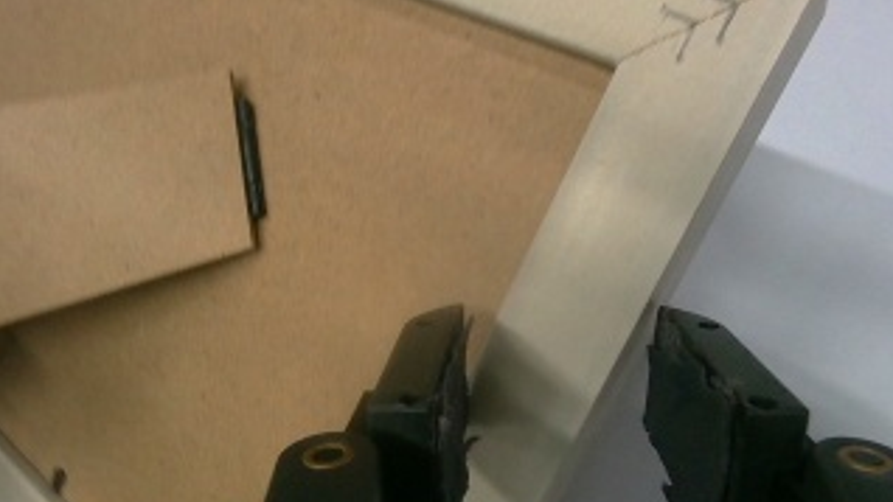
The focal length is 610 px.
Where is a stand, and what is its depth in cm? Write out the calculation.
Position in the image: (60, 206)
Edges: (57, 99), (91, 298)
Apparent size = √((91 − 57)² + (298 − 99)²) = 202 px
Physical size ≈ 4.5 cm
Distance = focal length × physical size ÷ apparent size = 610 × 4.5 ÷ 202 = 13.6 cm
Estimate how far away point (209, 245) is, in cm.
14.0
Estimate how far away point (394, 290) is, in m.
0.13
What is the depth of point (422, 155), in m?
0.13
